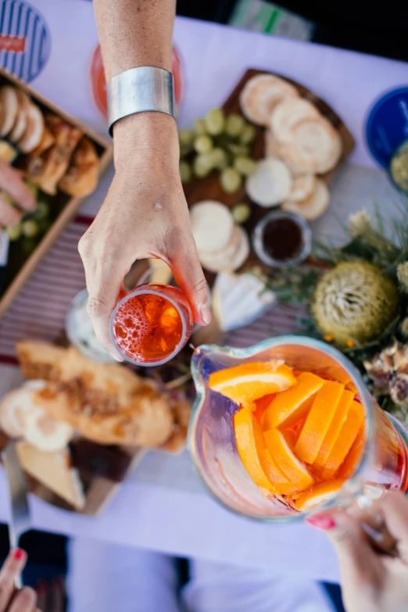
- Is the orange cocktail drink at pixel 152,324 nearer to the camera than the crusty bread at pixel 98,397, or the other way round?
= orange cocktail drink
- Is the bunch of grapes at pixel 217,149 nearer to the camera than the orange wedge at pixel 251,447, or the other way round?
= orange wedge
- I'd like to know the width of the orange cocktail drink at pixel 152,324. Measure in m. No need to be exact. Leave out the unit.
= 0.08
- Width across the bunch of grapes at pixel 217,149, please. Measure in m. No need to be exact. Leave out the unit.
= 0.11
- Estimate how far the bunch of grapes at pixel 217,149 lies from the orange cocktail drink at pixel 152,324 in the physical scene. Measure in m. No need to be exact. Leave out the unit.
= 0.30
